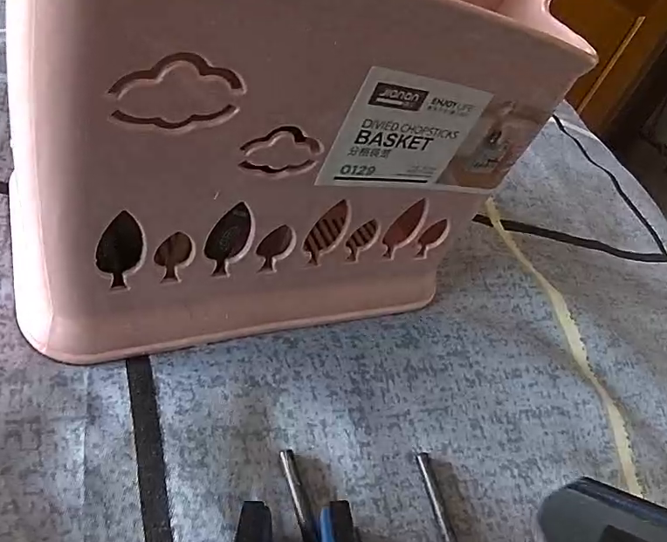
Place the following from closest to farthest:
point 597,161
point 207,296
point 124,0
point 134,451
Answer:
point 124,0
point 134,451
point 207,296
point 597,161

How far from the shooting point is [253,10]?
8.6 cm

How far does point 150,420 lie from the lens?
4.98 inches

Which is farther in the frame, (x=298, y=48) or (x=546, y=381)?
(x=546, y=381)

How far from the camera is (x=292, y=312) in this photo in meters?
0.164

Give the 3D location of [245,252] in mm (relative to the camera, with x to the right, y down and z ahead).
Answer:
(-23, -5, 140)

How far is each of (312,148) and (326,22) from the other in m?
0.034

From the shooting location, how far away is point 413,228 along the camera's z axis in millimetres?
168

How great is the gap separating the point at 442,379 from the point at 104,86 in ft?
0.439

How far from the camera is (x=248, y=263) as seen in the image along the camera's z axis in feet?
0.472

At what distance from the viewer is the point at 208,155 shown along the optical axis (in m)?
0.110

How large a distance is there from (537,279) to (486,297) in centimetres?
3.8

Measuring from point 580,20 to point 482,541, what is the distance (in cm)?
162.9

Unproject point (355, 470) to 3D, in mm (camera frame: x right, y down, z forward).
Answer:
(6, 54, 138)

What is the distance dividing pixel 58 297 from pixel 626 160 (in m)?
3.368

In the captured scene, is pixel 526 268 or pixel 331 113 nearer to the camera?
pixel 331 113

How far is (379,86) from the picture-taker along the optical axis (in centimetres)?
11.2

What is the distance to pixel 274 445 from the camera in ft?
0.442

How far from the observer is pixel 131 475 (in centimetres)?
11.5

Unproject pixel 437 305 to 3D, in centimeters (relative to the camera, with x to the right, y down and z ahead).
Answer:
(3.8, 1.2, 19.6)

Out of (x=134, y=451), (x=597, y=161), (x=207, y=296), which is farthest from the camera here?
(x=597, y=161)

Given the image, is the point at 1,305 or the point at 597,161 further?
the point at 597,161

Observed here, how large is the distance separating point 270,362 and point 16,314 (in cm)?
7.7
